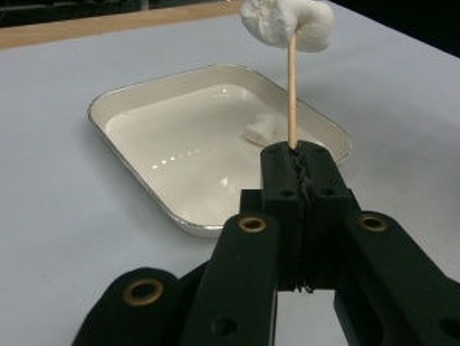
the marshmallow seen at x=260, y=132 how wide Roughly 2.8cm
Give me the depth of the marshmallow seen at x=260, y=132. Roughly 25.9cm
